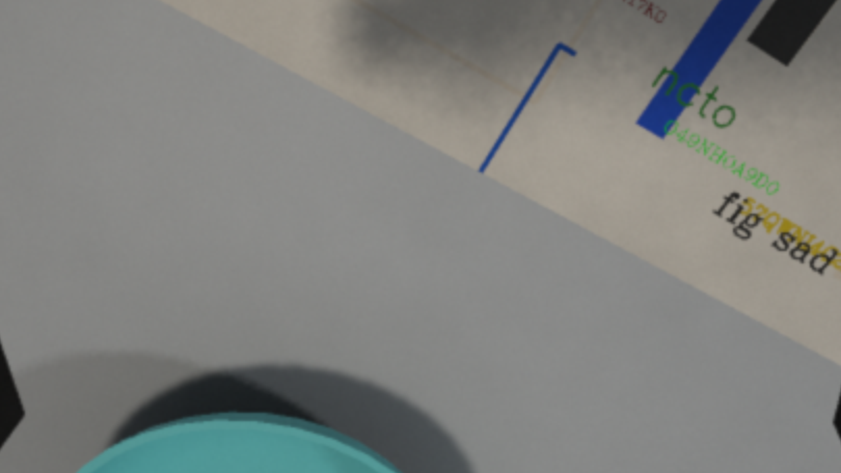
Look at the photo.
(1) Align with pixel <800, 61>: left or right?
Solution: Right, I think.
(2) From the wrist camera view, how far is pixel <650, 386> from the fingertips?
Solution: Looks like 6.9 in.
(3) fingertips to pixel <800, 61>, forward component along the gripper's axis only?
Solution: Roughly 5.3 in.
